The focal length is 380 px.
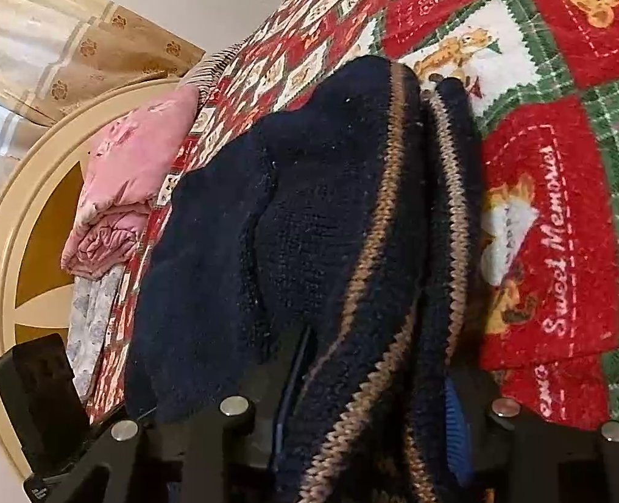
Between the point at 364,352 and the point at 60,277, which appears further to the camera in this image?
the point at 60,277

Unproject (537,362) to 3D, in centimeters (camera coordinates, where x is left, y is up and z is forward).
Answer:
(-5.7, -3.0, 8.0)

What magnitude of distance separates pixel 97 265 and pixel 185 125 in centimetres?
50.0

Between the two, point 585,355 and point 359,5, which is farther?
point 359,5

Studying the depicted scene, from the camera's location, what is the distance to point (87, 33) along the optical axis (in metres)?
1.255

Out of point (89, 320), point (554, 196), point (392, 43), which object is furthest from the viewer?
point (89, 320)

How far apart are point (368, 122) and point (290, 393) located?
9.1 cm

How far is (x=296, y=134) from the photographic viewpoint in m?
0.152

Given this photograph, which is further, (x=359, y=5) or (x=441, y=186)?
(x=359, y=5)

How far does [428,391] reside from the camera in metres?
0.083

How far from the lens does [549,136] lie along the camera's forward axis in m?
0.097

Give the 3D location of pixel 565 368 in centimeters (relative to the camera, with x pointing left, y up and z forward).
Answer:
(-6.2, -3.0, 7.3)

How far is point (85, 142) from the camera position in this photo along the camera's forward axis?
4.026ft

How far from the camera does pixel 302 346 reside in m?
0.098

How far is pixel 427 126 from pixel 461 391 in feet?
0.311

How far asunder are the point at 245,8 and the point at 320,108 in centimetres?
188.3

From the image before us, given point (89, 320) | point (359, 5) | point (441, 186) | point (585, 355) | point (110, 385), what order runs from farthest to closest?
point (89, 320)
point (110, 385)
point (359, 5)
point (441, 186)
point (585, 355)

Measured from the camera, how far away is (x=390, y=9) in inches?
9.41

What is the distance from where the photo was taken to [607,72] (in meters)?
0.082

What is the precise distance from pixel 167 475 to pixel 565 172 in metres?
0.130

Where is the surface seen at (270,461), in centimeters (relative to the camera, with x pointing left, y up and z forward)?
(0.9, -4.2, 6.7)

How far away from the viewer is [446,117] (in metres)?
0.124

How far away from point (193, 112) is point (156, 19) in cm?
98.1
